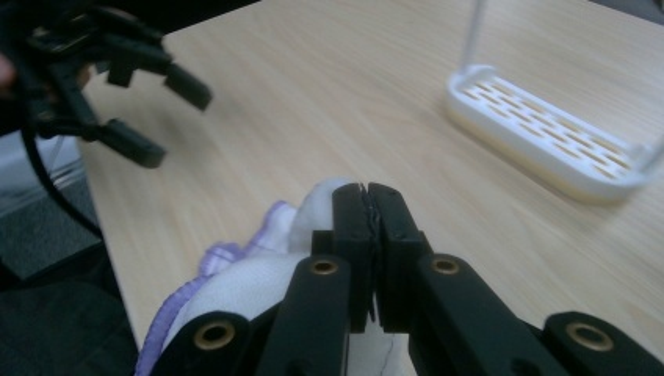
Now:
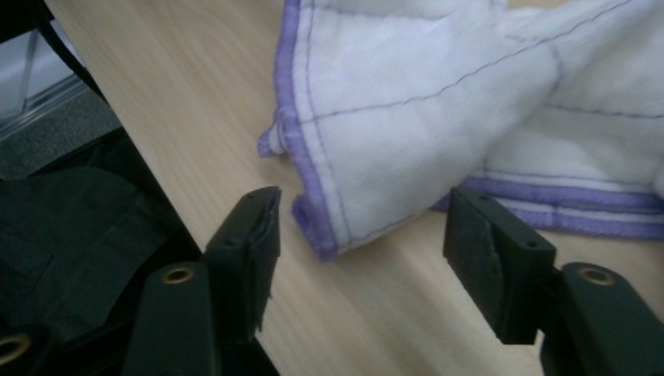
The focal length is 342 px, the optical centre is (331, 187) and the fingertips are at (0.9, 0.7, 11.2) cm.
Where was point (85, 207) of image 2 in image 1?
[79, 327]
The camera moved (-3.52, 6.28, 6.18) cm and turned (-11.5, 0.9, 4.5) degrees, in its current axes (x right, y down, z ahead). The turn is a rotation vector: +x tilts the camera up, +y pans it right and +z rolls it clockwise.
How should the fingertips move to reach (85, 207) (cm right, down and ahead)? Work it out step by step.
Match in image 1: (79, 327)
Lens distortion: small
With the camera's turn undone = (79, 327) rotated by (11.5, -0.9, -4.5) degrees = (96, 271)
Shift in y = 271 - 207 = 64 px
Pixels from centre = 271 - 187 = 84 px
Depth = (focal length * move down - pixels from centre * move ahead) / shift = (342 * 6.28 - 84 * 6.18) / 64 = (2147.76 - 519.12) / 64 = 1628.64 / 64 = 25.4 cm
Right of the camera ≈ -18.5 cm
Down from the camera ≈ 1.5 cm
From the fingertips = (right, down, depth) - fingertips = (-18.5, 1.5, 25.4) - (0.9, 0.7, 11.2) = (-19.4, 0.8, 14.2) cm
Between the fingers? no
